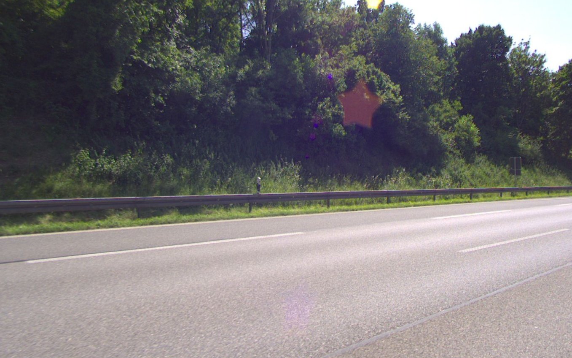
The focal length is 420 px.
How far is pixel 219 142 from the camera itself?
21221mm

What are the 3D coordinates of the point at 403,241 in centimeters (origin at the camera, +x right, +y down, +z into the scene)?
(261, 133, 924)

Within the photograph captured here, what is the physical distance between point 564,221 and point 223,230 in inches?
431

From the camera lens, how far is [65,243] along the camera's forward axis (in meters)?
8.88

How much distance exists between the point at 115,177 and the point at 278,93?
11668mm

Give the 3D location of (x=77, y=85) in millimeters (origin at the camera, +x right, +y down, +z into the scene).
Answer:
(-8581, -3716, 17493)

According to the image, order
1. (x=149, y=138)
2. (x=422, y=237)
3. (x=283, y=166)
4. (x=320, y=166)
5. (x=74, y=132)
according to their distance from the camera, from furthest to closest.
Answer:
(x=320, y=166)
(x=283, y=166)
(x=149, y=138)
(x=74, y=132)
(x=422, y=237)

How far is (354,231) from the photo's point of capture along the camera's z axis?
427 inches

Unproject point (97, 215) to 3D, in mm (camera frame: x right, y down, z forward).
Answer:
(-6231, 1165, 14072)

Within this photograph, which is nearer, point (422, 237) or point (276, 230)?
point (422, 237)

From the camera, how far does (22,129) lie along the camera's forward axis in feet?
54.6

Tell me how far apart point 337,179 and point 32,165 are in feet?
49.1

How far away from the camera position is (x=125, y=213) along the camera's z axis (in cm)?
1267

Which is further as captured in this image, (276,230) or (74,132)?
(74,132)

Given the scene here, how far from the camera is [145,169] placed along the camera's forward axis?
1715 cm

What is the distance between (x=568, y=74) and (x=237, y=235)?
55799 mm

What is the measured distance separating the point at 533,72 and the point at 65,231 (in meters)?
59.4

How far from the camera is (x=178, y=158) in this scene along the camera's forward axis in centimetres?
1877

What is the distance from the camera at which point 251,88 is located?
2218 cm

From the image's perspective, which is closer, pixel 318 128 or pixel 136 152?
pixel 136 152

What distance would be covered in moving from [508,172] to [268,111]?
24286mm

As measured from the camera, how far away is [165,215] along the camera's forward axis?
1273cm

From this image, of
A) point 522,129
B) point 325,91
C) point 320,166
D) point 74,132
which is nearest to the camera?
point 74,132
